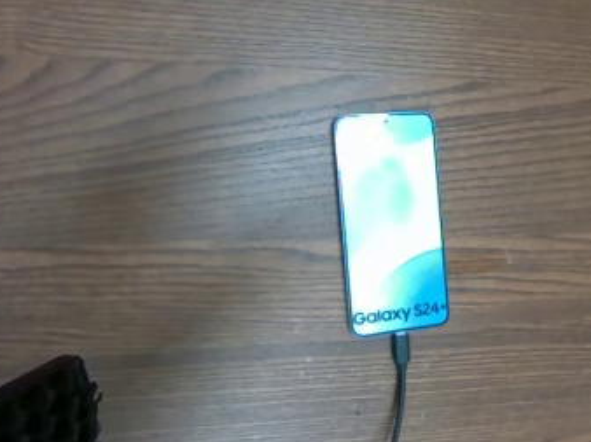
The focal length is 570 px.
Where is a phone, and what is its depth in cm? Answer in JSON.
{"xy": [394, 262], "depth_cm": 41.1}
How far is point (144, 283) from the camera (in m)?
0.372
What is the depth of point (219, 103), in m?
0.388
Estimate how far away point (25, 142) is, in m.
0.355
